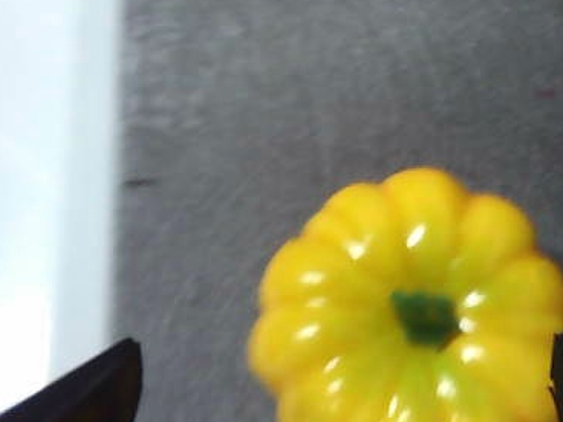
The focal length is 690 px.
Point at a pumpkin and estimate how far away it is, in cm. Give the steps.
Location: (410, 326)
Edges: (277, 400), (560, 272)
Size in the image = sqrt((560 - 277)^2 + (400 - 272)^2) = 311 px
Actual size: about 7.4 cm
Depth = focal length * actual size / size in the image = 690 * 7.4 / 311 = 16.4 cm
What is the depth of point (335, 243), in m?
0.16
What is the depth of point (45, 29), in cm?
24.7
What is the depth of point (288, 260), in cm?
16.4
